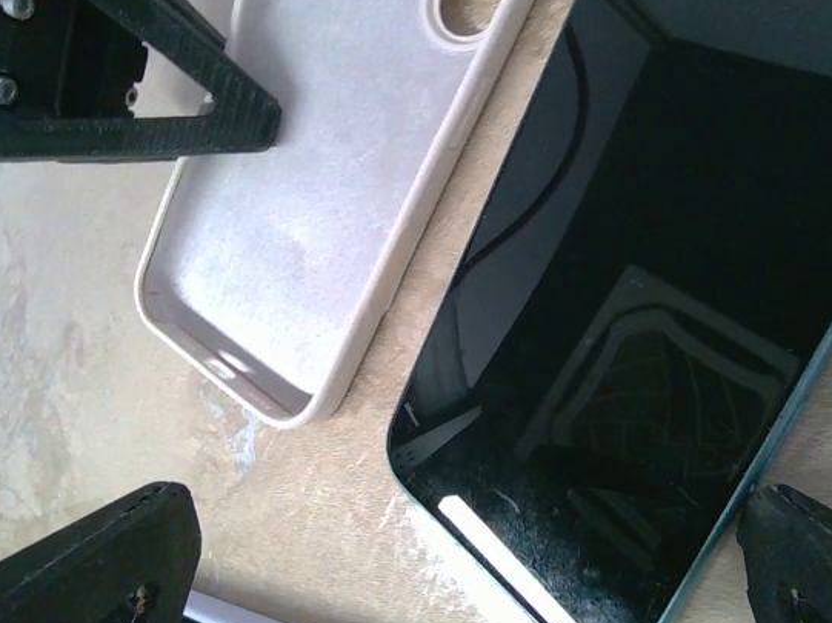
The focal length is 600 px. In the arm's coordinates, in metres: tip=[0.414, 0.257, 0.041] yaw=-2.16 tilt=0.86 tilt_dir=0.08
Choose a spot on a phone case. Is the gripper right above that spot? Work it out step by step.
Phone case: at (277, 251)
Spot straight below the gripper: (542, 502)
Gap right in the picture: about -0.083 m
Gap up in the picture: about 0.063 m
Picture right, in the arm's axes = (cos(yaw), sin(yaw)) = (cos(-2.16), sin(-2.16)) = (-0.556, -0.831)
Picture up, in the arm's axes = (-sin(yaw), cos(yaw)) = (0.831, -0.556)
Move = gap right * picture right + gap up * picture up = -0.083 * (-0.556, -0.831) + 0.063 * (0.831, -0.556) = (0.099, 0.034) m
Goal = tip + move = (0.414, 0.257) + (0.099, 0.034) = (0.513, 0.291) m
Length of the move = sqrt(0.099^2 + 0.034^2) = 0.105 m
Lined up (within 0.02 m)? 0.105 >= 0.02, so no
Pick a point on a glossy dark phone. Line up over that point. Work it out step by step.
Glossy dark phone: at (729, 143)
Spot straight below the gripper: (542, 502)
Gap right in the picture: about 0.039 m
Gap up in the picture: about 0.061 m
Picture right, in the arm's axes = (cos(yaw), sin(yaw)) = (cos(-2.16), sin(-2.16)) = (-0.556, -0.831)
Picture up, in the arm's axes = (-sin(yaw), cos(yaw)) = (0.831, -0.556)
Move = gap right * picture right + gap up * picture up = 0.039 * (-0.556, -0.831) + 0.061 * (0.831, -0.556) = (0.029, -0.066) m
Goal = tip + move = (0.414, 0.257) + (0.029, -0.066) = (0.443, 0.191) m
Length of the move = sqrt(0.029^2 + (-0.066)^2) = 0.072 m
Already lined up (within 0.02 m)? 0.072 >= 0.02, so no
